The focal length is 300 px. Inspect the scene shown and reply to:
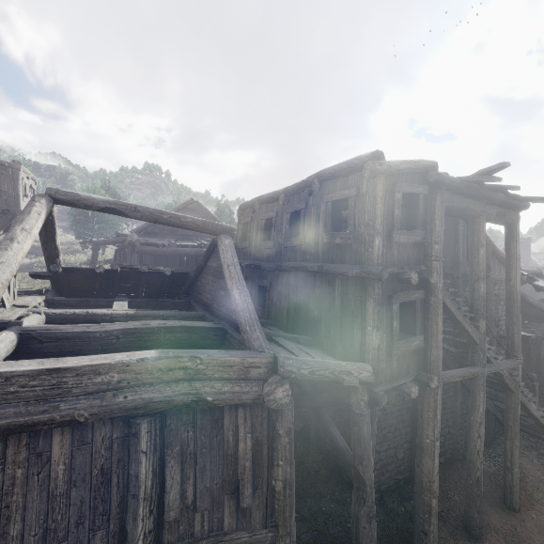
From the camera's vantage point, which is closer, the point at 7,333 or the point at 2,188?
the point at 7,333

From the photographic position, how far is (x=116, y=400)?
440 cm

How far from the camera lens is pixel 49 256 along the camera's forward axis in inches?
378

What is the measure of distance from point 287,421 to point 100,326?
14.5ft

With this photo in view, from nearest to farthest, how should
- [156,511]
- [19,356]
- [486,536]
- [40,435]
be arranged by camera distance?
1. [40,435]
2. [156,511]
3. [19,356]
4. [486,536]

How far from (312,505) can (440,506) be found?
4499mm

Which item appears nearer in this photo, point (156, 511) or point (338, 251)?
point (156, 511)

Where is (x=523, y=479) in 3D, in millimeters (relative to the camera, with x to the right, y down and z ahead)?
(9927, 8147, 11904)

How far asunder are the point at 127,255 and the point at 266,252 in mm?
12800

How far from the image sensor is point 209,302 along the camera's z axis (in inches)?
374

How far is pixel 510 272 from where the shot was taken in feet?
34.0

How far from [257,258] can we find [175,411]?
859 centimetres

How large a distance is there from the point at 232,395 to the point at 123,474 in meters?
1.85

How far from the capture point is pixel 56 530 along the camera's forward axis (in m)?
4.18

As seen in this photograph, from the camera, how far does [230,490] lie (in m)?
5.23

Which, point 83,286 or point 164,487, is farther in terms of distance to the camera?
point 83,286

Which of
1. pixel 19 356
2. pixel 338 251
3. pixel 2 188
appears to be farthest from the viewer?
pixel 2 188

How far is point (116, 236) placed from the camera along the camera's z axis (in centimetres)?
2474

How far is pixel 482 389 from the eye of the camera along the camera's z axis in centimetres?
922

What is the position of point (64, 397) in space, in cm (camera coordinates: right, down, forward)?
(-280, 169, 418)

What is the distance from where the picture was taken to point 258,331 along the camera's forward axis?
6.17m

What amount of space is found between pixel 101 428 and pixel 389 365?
6.19m

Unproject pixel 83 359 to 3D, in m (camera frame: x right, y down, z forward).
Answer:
(-2.74, 1.26, 4.47)
